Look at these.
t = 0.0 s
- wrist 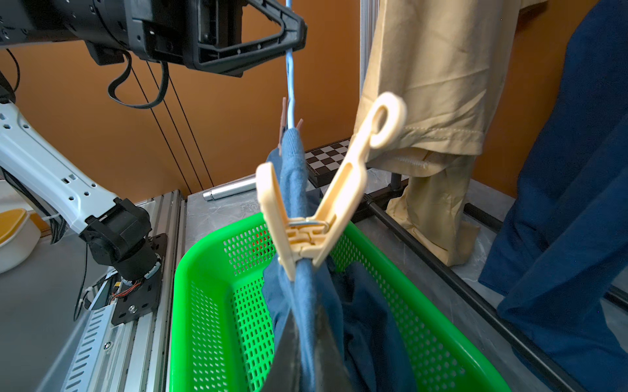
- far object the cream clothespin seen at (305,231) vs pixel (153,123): Pixel (153,123).
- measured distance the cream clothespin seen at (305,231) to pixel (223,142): 0.70 m.
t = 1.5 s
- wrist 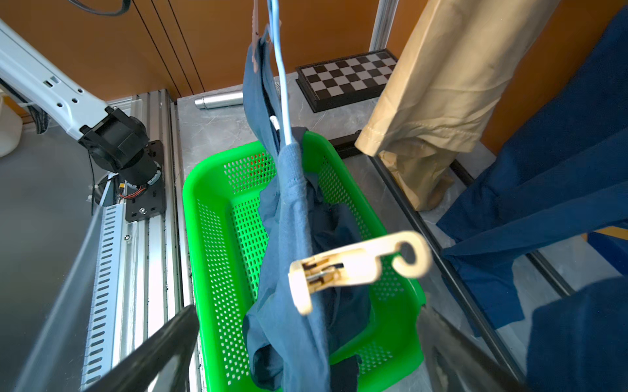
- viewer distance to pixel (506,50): 0.13 m.
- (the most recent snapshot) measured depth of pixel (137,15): 0.52 m.
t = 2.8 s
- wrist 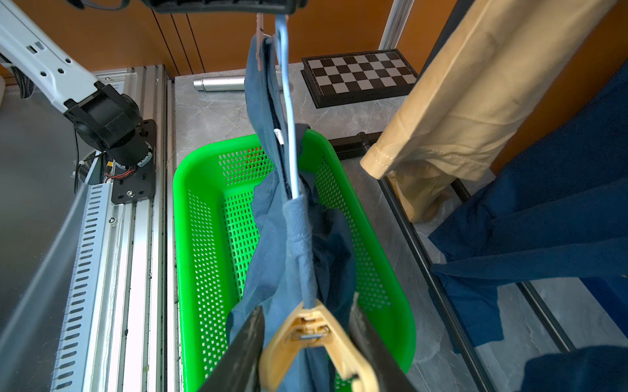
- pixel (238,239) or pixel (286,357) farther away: Pixel (238,239).
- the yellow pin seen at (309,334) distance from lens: 0.09 m.
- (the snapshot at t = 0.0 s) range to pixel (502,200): 0.48 m.
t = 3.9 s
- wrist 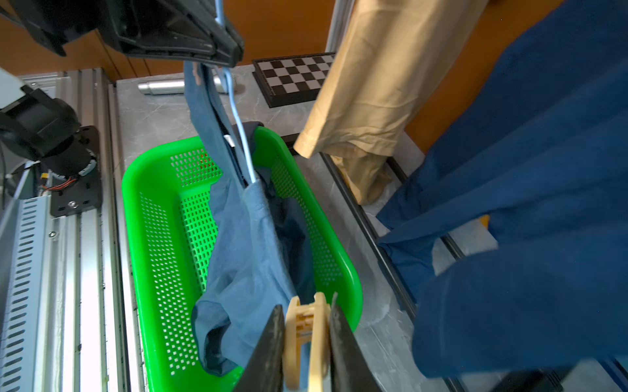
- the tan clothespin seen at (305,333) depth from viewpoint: 0.09 m.
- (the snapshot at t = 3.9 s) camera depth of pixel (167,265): 0.33 m.
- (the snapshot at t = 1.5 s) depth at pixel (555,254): 0.41 m.
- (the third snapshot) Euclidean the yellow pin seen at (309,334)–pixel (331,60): 0.68 m.
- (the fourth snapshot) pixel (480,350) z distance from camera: 0.11 m.
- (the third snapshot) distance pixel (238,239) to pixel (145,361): 0.20 m.
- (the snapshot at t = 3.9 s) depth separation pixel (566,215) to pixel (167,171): 0.26 m.
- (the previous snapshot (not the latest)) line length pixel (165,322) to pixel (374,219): 0.40 m.
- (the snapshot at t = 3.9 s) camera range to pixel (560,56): 0.23 m.
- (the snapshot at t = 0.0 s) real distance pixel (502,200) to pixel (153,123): 0.89 m.
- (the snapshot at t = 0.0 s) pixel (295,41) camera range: 0.16 m.
